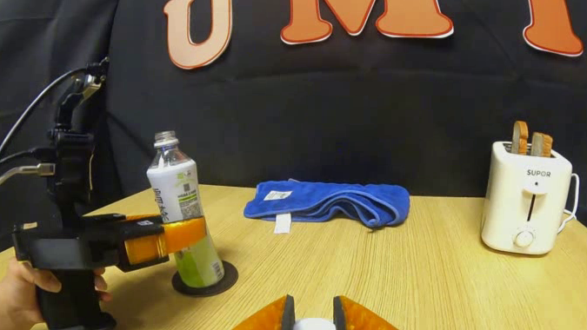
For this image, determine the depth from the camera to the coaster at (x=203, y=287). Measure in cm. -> That's 32.2 cm.
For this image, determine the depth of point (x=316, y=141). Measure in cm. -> That's 64.3 cm.
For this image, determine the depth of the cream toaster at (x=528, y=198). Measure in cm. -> That's 27.2 cm.
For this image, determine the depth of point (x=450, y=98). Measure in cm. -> That's 47.6 cm.
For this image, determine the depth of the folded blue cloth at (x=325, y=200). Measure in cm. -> That's 54.0 cm.
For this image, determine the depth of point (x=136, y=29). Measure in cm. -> That's 81.4 cm.
